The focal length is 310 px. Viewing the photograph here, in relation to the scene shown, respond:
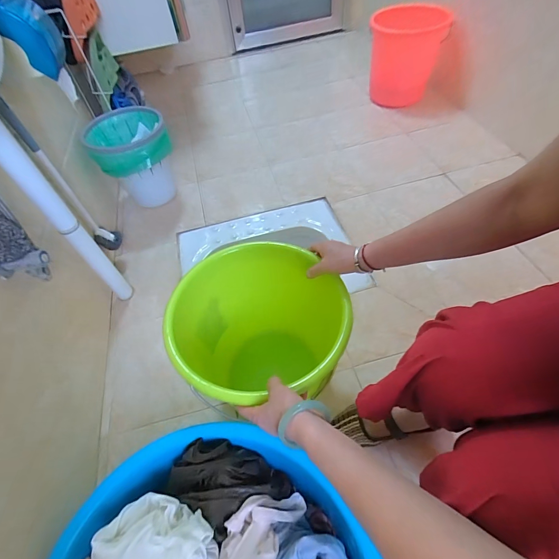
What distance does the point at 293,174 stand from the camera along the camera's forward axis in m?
1.242

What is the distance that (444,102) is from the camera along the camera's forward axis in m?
1.413

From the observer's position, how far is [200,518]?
18.10 inches

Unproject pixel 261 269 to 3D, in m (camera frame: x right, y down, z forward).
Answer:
(-0.038, -0.021, 0.659)

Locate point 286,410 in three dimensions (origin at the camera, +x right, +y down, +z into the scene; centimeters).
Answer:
(0.8, 15.8, 37.4)

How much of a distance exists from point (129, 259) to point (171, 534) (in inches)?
32.70

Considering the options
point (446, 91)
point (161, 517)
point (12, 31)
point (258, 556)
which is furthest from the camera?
point (446, 91)

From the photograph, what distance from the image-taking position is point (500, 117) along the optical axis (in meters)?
1.175

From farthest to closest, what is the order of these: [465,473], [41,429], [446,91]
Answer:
[446,91] > [41,429] > [465,473]

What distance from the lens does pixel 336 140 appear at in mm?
1329

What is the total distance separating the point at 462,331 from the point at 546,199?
0.181 meters

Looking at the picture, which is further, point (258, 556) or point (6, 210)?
point (6, 210)

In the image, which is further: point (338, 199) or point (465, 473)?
point (338, 199)

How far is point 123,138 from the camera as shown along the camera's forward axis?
110.5 cm

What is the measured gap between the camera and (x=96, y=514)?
499 millimetres

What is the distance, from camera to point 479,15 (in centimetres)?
127.1

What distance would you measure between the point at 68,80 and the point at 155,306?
61.2 centimetres

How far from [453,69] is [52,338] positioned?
173.9 centimetres

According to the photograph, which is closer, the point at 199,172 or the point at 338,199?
the point at 338,199

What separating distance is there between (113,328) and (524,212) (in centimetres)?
94.0

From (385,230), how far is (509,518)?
0.914 m

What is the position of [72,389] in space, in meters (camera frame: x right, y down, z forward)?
(-0.437, 0.231, 0.653)

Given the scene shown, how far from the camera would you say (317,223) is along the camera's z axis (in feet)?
3.382
